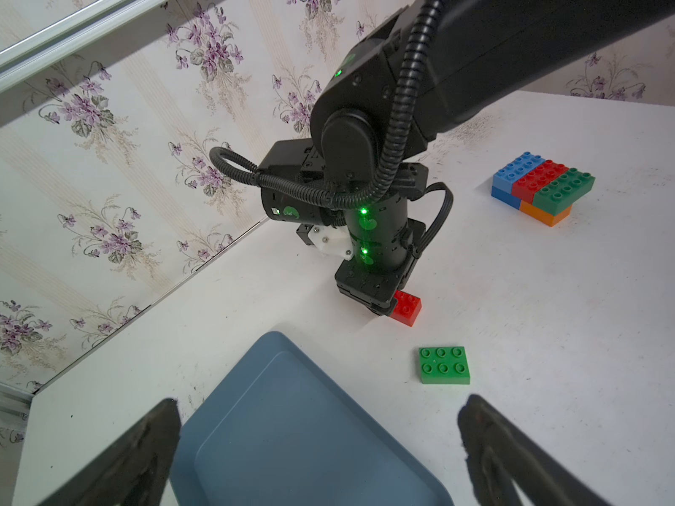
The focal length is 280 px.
measured depth of the green brick @ column 445, row 366:
31.4 cm
nearest to cam (the spot at pixel column 30, row 205|the spot at pixel column 540, row 49):
the spot at pixel column 540, row 49
range to the spot at pixel column 571, row 201:
38.2 cm
the green brick @ column 445, row 366 distance from the spot at pixel column 30, row 205:
64.0 cm
